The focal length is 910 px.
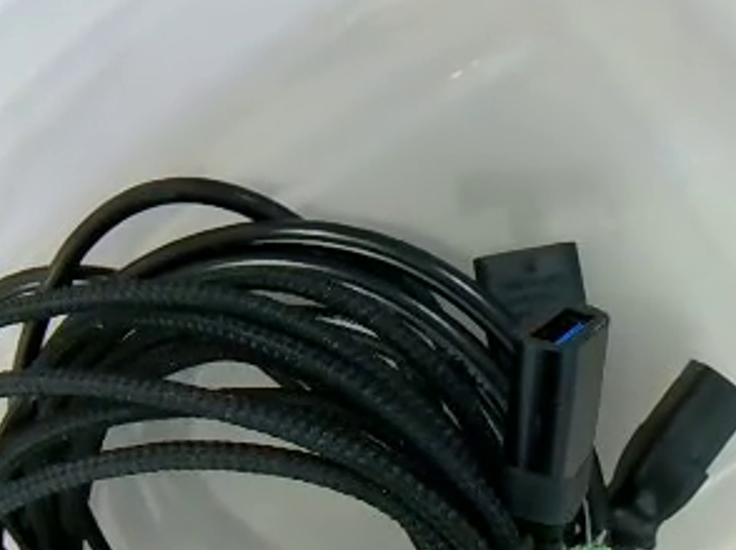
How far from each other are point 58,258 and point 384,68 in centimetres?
8.6

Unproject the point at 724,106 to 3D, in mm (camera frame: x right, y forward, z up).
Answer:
(82, 198, 41)

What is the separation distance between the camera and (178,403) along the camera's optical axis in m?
0.134

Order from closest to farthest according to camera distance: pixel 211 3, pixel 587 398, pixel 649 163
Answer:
pixel 587 398
pixel 211 3
pixel 649 163

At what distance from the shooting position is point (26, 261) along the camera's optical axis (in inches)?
8.64

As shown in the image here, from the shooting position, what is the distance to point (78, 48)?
160 millimetres

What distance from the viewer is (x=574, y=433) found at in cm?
13.1

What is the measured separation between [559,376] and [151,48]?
4.22 inches

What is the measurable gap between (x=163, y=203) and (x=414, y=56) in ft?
0.218

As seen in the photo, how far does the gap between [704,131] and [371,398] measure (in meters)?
0.115

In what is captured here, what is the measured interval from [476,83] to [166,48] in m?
0.073

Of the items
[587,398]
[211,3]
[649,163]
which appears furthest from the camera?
[649,163]

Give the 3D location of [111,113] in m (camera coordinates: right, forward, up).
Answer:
(-0.057, 0.195, 0.036)

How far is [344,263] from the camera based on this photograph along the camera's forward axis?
184 mm

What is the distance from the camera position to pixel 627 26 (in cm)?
20.2

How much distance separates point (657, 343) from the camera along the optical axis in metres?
0.210

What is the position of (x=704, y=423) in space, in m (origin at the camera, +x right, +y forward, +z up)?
(0.072, 0.183, -0.031)

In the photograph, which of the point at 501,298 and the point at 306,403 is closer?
the point at 306,403

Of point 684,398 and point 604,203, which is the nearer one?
point 684,398

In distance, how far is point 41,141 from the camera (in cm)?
18.6

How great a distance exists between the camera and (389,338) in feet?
0.547

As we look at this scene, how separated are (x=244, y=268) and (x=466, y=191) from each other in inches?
2.37

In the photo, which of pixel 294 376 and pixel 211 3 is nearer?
pixel 294 376
